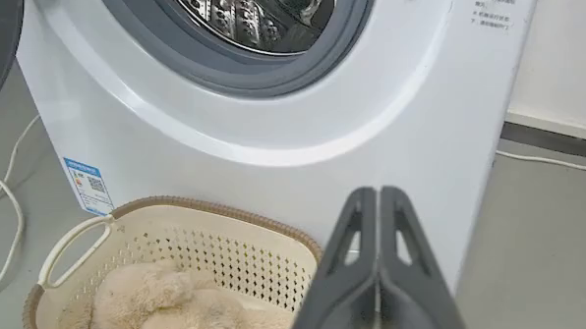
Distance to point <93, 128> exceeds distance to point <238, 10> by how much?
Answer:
approx. 0.135 m
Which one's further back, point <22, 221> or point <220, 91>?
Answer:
point <22, 221>
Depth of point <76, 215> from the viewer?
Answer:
approx. 0.874 m
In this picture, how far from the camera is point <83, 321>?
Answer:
approx. 0.589 m
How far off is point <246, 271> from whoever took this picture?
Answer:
approx. 0.680 m
